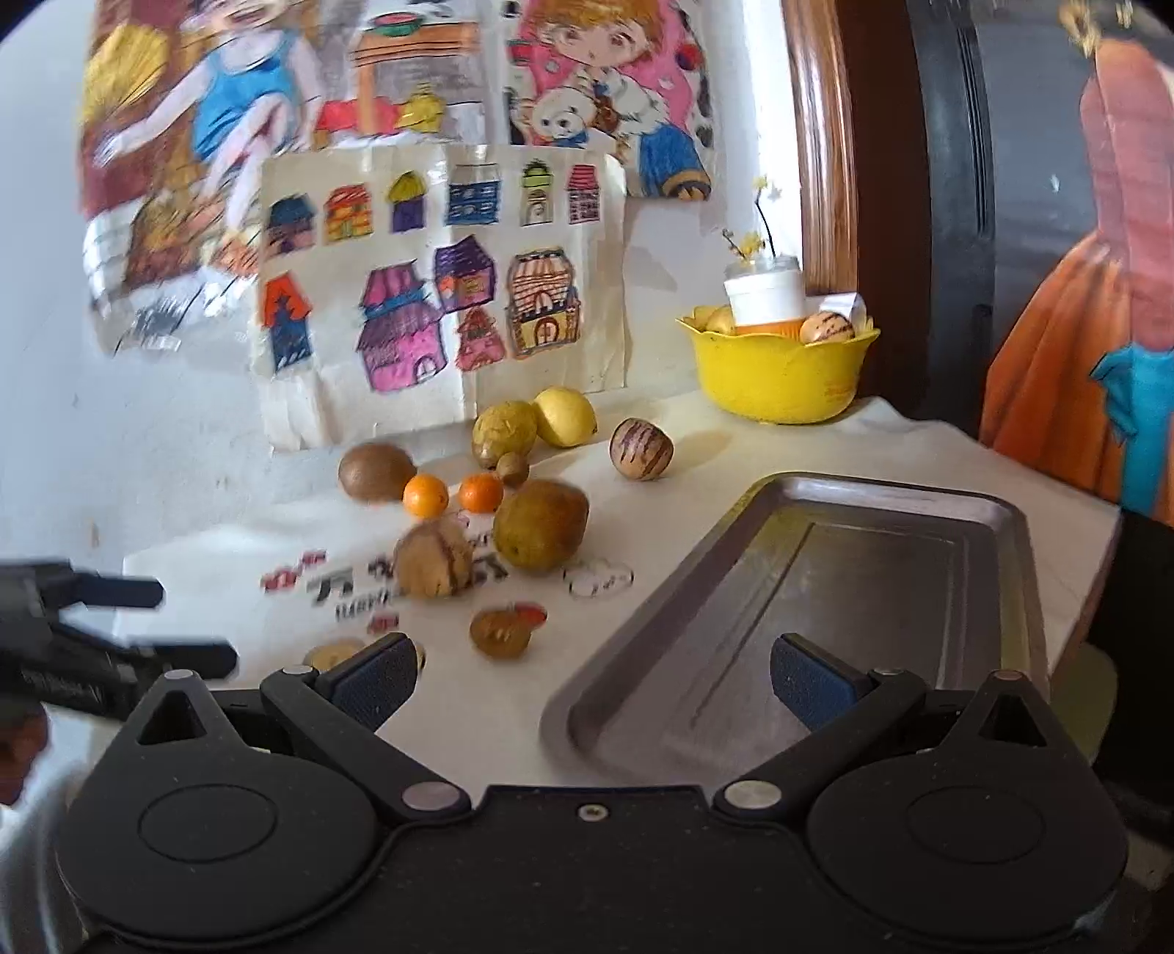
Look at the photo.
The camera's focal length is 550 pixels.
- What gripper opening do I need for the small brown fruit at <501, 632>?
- 3.0 centimetres
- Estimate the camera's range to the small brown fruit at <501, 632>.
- 24.9 centimetres
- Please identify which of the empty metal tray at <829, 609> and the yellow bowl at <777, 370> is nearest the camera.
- the empty metal tray
